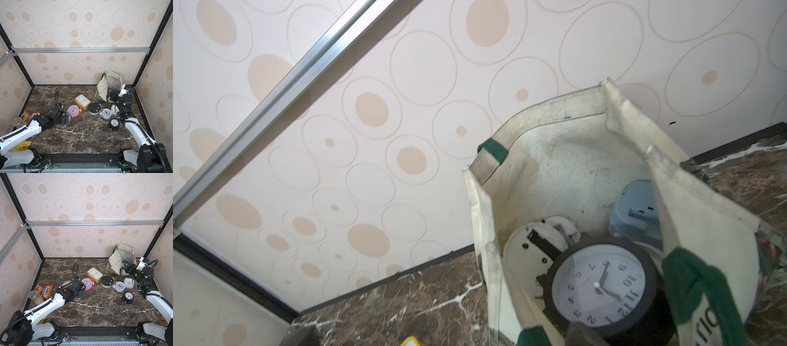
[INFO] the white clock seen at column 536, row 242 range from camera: 35 cm
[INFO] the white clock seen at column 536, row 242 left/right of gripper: right
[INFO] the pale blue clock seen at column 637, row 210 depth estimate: 33 cm
